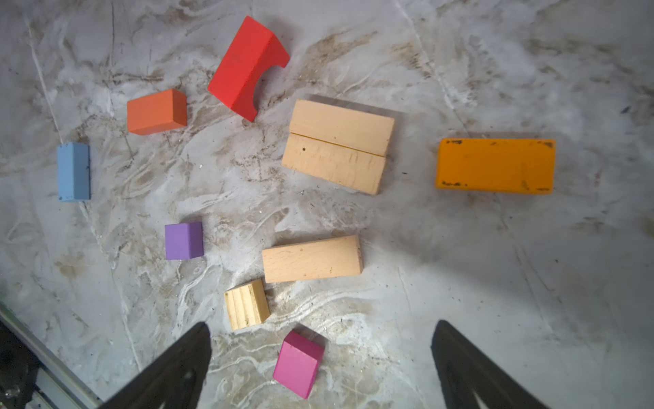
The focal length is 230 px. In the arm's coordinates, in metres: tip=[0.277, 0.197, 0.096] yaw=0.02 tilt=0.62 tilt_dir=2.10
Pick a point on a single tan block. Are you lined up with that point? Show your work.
Single tan block: pixel (313, 259)
Spot straight below the gripper: (355, 281)
Offset right in the picture ~ -0.029 m
Offset up in the picture ~ 0.017 m
Picture right, in the arm's axes = (cos(yaw), sin(yaw)) = (cos(0.02), sin(0.02)) = (1.000, 0.020)
Picture up, in the arm's axes = (-sin(yaw), cos(yaw)) = (-0.020, 1.000)
Move = offset right * picture right + offset up * picture up = -0.029 * (1.000, 0.020) + 0.017 * (-0.020, 1.000) = (-0.029, 0.016) m
Target = tip + move = (0.277, 0.197) + (-0.029, 0.016) = (0.248, 0.213) m
Distance to move = sqrt((-0.029)**2 + 0.016**2) = 0.033 m
Lined up (within 0.02 m)? 0.033 >= 0.02, so no
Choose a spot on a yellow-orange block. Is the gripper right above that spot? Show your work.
Yellow-orange block: pixel (495, 165)
Spot straight below the gripper: (355, 281)
Offset right in the picture ~ 0.085 m
Offset up in the picture ~ 0.073 m
Picture right, in the arm's axes = (cos(yaw), sin(yaw)) = (cos(0.02), sin(0.02)) = (1.000, 0.020)
Picture up, in the arm's axes = (-sin(yaw), cos(yaw)) = (-0.020, 1.000)
Move = offset right * picture right + offset up * picture up = 0.085 * (1.000, 0.020) + 0.073 * (-0.020, 1.000) = (0.084, 0.075) m
Target = tip + move = (0.277, 0.197) + (0.084, 0.075) = (0.361, 0.272) m
Distance to move = sqrt(0.084**2 + 0.075**2) = 0.113 m
Lined up (within 0.02 m)? 0.113 >= 0.02, so no
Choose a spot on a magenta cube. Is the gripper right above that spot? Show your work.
Magenta cube: pixel (298, 364)
Spot straight below the gripper: (355, 281)
Offset right in the picture ~ -0.040 m
Offset up in the picture ~ -0.056 m
Picture right, in the arm's axes = (cos(yaw), sin(yaw)) = (cos(0.02), sin(0.02)) = (1.000, 0.020)
Picture up, in the arm's axes = (-sin(yaw), cos(yaw)) = (-0.020, 1.000)
Move = offset right * picture right + offset up * picture up = -0.040 * (1.000, 0.020) + (-0.056) * (-0.020, 1.000) = (-0.039, -0.057) m
Target = tip + move = (0.277, 0.197) + (-0.039, -0.057) = (0.238, 0.140) m
Distance to move = sqrt((-0.039)**2 + (-0.057)**2) = 0.069 m
Lined up (within 0.02 m)? 0.069 >= 0.02, so no
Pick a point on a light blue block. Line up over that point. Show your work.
Light blue block: pixel (73, 172)
Spot straight below the gripper: (355, 281)
Offset right in the picture ~ -0.307 m
Offset up in the picture ~ 0.091 m
Picture right, in the arm's axes = (cos(yaw), sin(yaw)) = (cos(0.02), sin(0.02)) = (1.000, 0.020)
Picture up, in the arm's axes = (-sin(yaw), cos(yaw)) = (-0.020, 1.000)
Move = offset right * picture right + offset up * picture up = -0.307 * (1.000, 0.020) + 0.091 * (-0.020, 1.000) = (-0.309, 0.085) m
Target = tip + move = (0.277, 0.197) + (-0.309, 0.085) = (-0.032, 0.282) m
Distance to move = sqrt((-0.309)**2 + 0.085**2) = 0.320 m
Lined up to begin with (within 0.02 m)? 0.320 >= 0.02, so no
